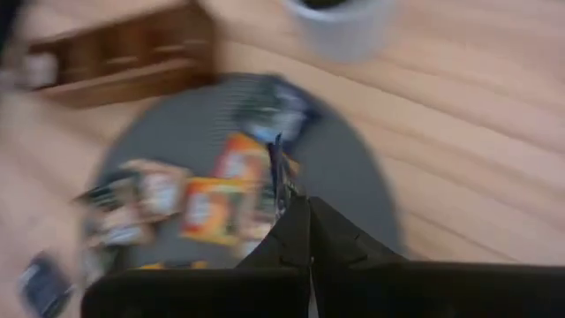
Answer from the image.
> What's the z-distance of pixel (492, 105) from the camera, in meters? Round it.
Roughly 0.23 m from the viewpoint.
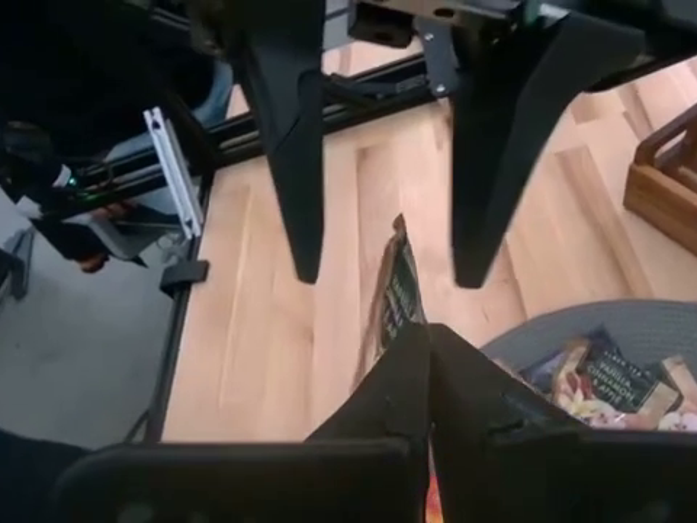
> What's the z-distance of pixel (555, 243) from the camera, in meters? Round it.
Roughly 0.39 m from the viewpoint.
